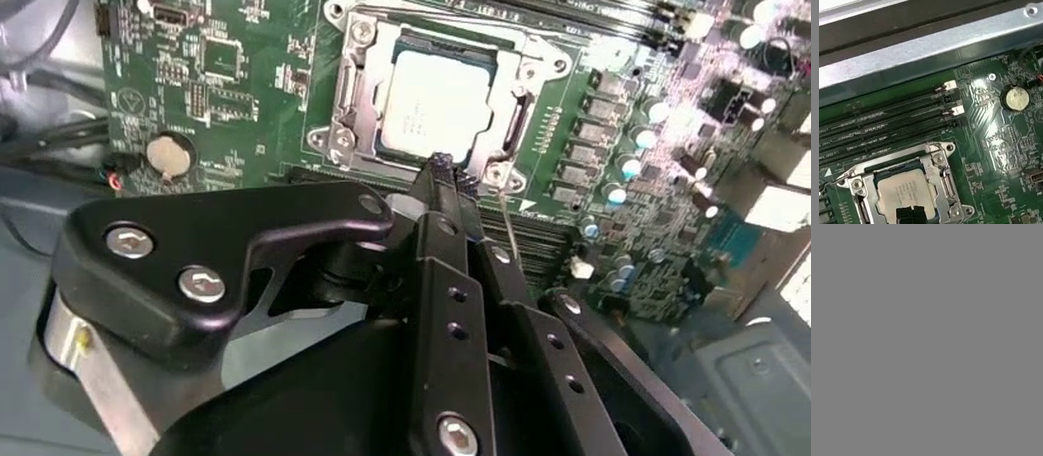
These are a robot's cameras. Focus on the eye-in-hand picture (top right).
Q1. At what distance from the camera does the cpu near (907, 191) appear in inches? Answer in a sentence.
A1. It's 8.9 in away.

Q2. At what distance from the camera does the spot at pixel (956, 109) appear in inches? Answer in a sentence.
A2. It's 8.9 in away.

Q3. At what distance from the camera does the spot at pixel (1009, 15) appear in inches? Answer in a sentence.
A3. It's 3.6 in away.

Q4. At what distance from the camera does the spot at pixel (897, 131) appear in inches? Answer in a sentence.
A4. It's 9.1 in away.

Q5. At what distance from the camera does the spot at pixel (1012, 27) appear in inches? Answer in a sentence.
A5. It's 3.6 in away.

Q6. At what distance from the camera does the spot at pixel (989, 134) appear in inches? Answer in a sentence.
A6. It's 9.7 in away.

